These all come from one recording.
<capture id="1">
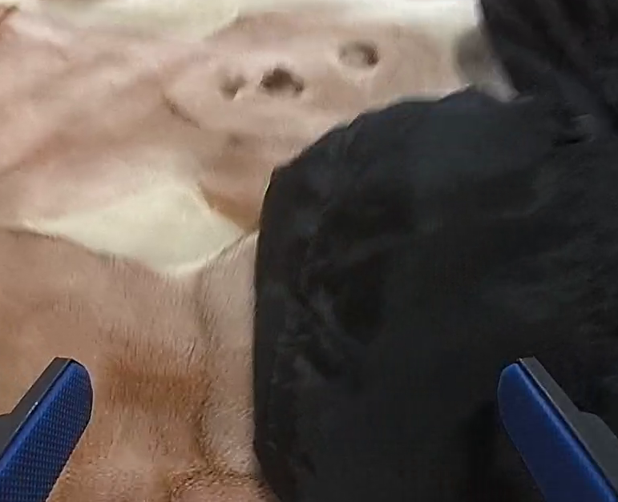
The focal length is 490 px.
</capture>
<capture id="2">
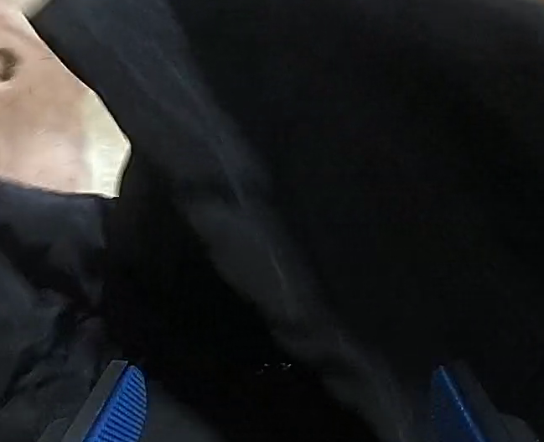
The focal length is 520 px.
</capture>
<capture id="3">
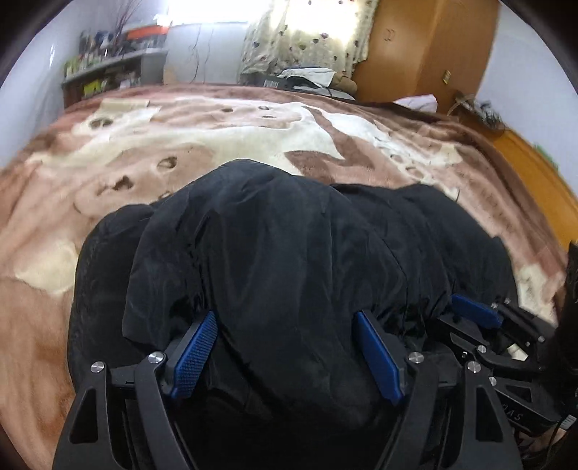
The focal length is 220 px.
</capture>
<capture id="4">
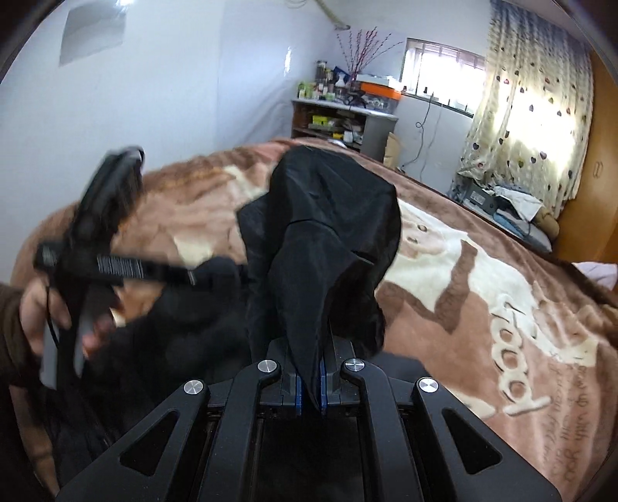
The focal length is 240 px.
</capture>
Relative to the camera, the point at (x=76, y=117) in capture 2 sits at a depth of 13.6 in.
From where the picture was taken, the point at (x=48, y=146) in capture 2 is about 12.5 in away.
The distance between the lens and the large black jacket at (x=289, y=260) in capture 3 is 4.3 in.
